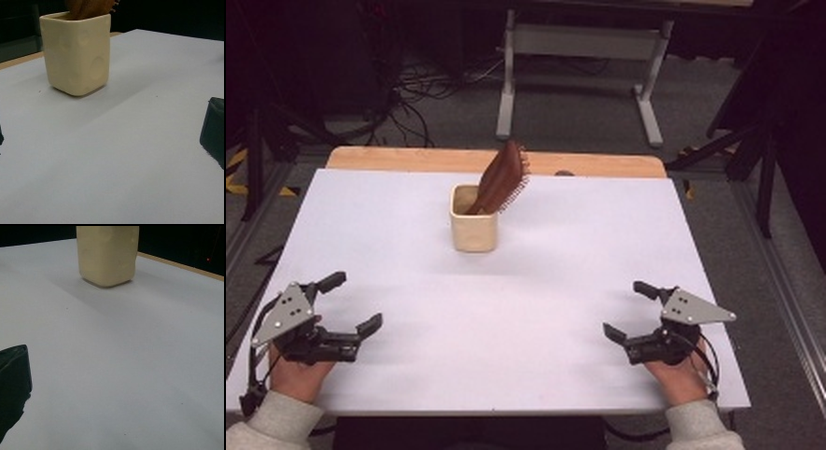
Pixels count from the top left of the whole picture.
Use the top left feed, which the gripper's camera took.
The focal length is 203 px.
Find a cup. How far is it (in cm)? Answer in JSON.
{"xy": [76, 52], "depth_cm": 26.7}
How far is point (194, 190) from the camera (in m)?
0.174
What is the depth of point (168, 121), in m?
0.258
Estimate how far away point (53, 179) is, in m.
0.186
